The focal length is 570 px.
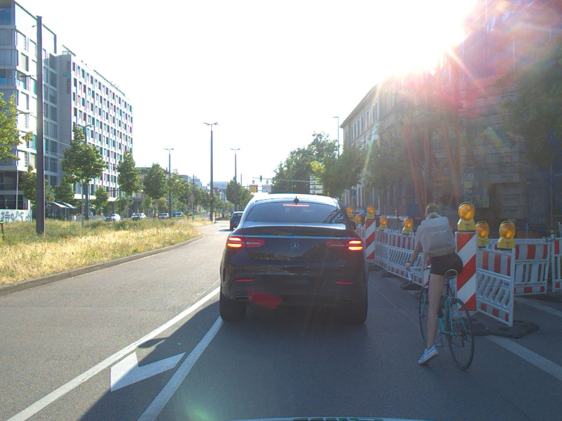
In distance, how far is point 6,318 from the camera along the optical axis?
805 cm

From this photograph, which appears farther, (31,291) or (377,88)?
(377,88)

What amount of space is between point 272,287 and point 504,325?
10.0 ft

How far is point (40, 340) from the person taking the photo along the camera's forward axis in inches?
263

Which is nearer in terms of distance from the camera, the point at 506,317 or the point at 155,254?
the point at 506,317

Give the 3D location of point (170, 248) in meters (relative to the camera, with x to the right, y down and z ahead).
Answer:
(-4.08, 1.34, 21.22)

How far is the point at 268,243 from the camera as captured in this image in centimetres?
704

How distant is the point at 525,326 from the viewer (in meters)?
7.21

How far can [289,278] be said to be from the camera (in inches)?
273

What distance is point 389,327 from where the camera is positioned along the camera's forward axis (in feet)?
24.9

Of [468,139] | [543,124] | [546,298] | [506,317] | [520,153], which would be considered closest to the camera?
[506,317]

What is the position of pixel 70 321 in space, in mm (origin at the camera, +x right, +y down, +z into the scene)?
(-2832, 1425, 7790)

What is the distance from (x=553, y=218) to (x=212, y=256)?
12492mm

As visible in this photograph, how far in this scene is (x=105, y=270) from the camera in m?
14.2

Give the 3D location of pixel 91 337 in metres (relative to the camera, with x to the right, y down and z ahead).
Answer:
(-2.25, 1.44, 6.87)

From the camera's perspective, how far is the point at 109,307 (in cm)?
891

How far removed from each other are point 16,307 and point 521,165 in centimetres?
1304

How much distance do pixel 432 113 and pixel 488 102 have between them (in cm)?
265

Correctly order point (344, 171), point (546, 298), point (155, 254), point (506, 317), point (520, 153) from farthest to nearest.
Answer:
point (344, 171)
point (155, 254)
point (520, 153)
point (546, 298)
point (506, 317)

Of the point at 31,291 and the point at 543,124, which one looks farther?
the point at 543,124

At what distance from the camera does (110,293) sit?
10294 millimetres

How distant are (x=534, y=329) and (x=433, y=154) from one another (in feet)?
29.6

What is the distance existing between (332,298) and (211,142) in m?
68.4
